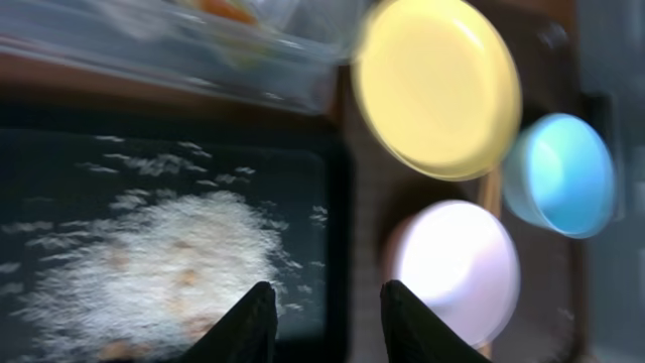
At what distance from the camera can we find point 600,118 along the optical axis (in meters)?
0.386

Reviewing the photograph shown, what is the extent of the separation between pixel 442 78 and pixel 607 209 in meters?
0.210

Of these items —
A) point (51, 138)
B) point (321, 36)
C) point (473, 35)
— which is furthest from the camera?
point (473, 35)

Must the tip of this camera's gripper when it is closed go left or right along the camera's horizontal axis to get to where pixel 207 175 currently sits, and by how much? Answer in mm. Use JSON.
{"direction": "left", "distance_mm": 91}

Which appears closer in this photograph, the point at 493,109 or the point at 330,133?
the point at 330,133

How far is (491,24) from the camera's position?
0.365 m

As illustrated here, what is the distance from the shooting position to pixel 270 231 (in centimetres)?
26.7

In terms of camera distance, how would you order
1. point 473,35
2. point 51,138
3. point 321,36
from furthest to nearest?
1. point 473,35
2. point 321,36
3. point 51,138

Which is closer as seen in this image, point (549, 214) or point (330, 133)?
point (330, 133)

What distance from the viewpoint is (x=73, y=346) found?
0.218 m

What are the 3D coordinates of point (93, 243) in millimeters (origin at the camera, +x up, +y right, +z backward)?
(-43, -162, -226)

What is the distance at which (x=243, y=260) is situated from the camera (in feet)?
0.846

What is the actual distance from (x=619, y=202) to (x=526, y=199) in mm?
142

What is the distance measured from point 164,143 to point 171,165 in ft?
0.058

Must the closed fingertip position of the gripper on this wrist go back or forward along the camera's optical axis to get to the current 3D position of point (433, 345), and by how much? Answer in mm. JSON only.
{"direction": "back", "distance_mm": 37}

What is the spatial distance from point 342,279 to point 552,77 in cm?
35.7

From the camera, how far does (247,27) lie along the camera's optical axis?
0.259m

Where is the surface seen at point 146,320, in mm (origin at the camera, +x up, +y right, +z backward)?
(-99, -128, -232)

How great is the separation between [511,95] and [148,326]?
0.391 metres

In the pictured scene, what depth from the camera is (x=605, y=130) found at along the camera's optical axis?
0.380 m

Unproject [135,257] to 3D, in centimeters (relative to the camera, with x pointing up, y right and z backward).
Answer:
(-5.4, -13.6, -23.4)

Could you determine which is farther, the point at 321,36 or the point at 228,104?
the point at 321,36

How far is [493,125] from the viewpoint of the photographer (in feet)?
1.116

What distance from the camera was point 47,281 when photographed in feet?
0.710

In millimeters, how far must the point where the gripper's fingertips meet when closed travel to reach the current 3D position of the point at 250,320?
25

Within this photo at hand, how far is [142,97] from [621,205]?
487mm

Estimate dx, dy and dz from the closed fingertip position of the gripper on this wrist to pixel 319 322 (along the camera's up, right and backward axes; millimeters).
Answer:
(-84, -3, -181)
